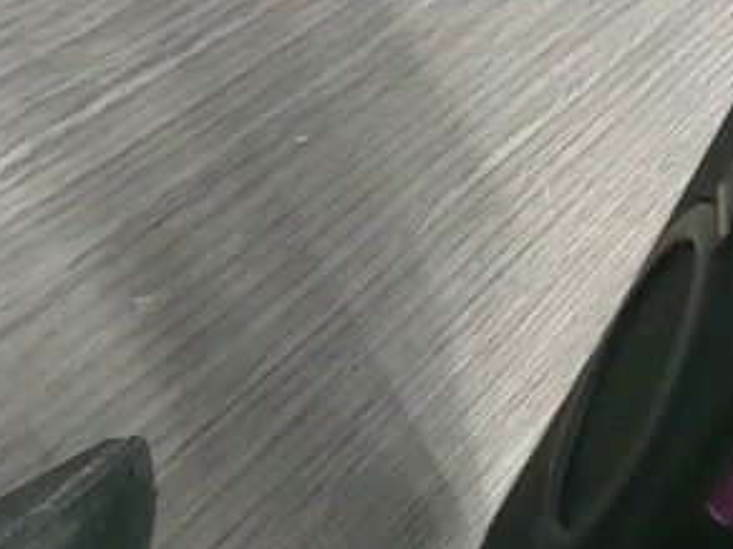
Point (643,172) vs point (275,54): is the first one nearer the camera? no
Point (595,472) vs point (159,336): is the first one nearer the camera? yes
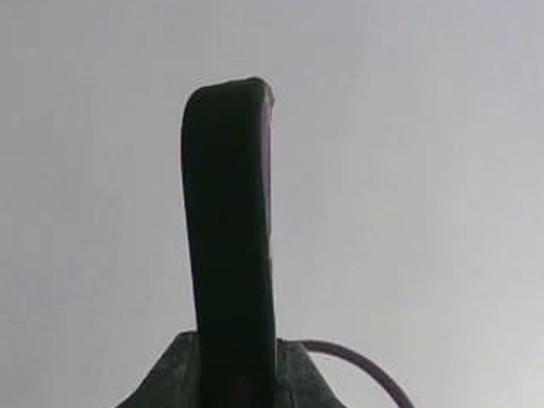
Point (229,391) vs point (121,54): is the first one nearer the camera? yes
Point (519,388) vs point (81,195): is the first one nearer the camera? no
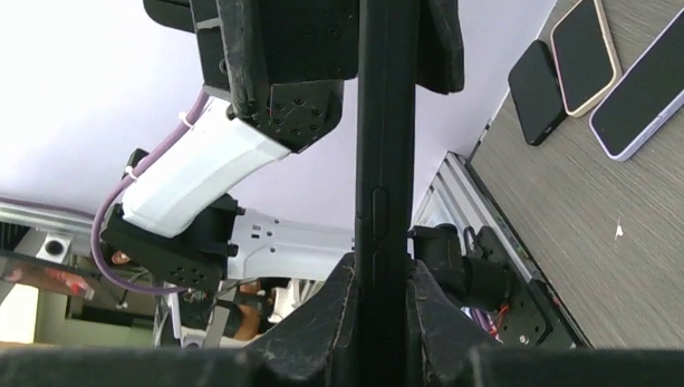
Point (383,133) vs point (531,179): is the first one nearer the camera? yes
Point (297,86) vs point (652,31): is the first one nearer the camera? yes
